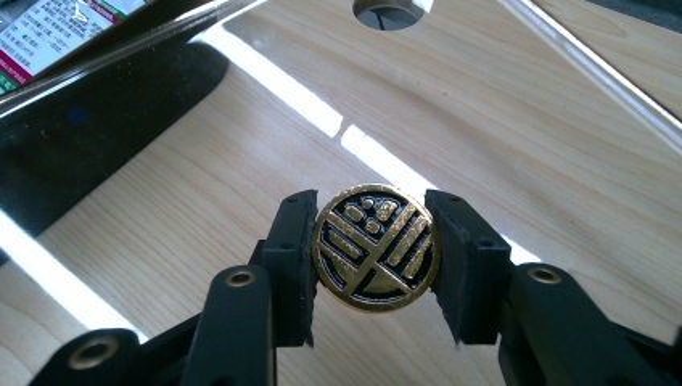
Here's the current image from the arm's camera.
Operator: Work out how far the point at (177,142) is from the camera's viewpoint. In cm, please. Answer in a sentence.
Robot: Along the camera's viewing axis, the point at (177,142) is 19.9 cm out.
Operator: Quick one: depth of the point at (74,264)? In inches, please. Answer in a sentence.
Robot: From where the picture was taken, the point at (74,264) is about 6.6 in away.
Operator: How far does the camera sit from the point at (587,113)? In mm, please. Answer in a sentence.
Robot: Relative to the camera, the point at (587,113) sits at a depth of 199 mm.
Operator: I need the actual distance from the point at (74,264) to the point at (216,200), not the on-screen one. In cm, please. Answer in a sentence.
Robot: A string stretched from the point at (74,264) to the point at (216,200) would measure 7.2 cm.
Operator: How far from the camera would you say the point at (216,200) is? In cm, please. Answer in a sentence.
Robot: The point at (216,200) appears at a camera distance of 18.1 cm.
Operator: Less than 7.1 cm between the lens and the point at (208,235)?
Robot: no
